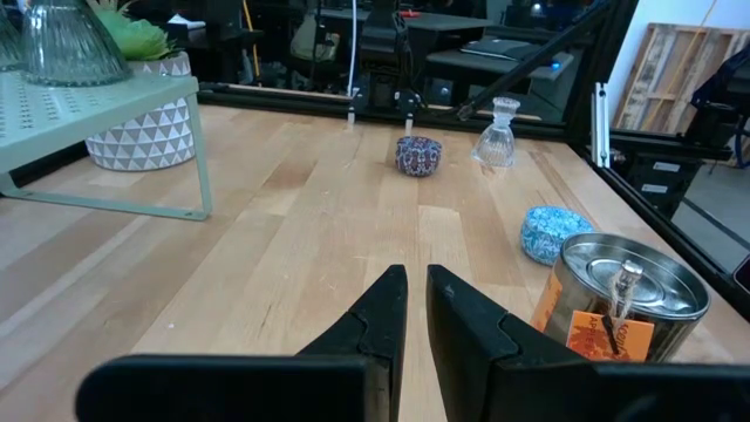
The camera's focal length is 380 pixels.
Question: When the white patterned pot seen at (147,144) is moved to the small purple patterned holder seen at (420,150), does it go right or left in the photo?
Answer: right

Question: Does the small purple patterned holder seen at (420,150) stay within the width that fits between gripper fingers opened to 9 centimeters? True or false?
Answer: True

